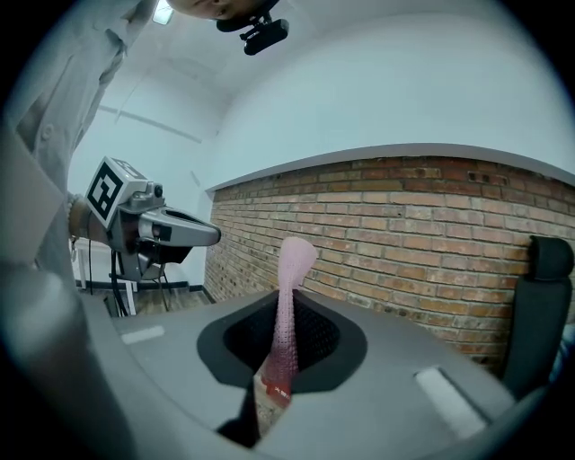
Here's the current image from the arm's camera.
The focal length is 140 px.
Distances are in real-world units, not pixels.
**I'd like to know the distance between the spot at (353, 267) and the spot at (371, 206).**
Around 28.6 cm.

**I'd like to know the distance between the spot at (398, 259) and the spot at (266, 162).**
Around 88.8 cm.

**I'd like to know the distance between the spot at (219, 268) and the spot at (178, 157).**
Around 158.8 cm.

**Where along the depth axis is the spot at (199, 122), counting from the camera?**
Around 153.6 cm.

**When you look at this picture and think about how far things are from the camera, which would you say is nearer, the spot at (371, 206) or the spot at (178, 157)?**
The spot at (371, 206).

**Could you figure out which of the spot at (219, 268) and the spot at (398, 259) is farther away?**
The spot at (219, 268).

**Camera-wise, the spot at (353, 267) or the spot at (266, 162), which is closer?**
The spot at (353, 267).

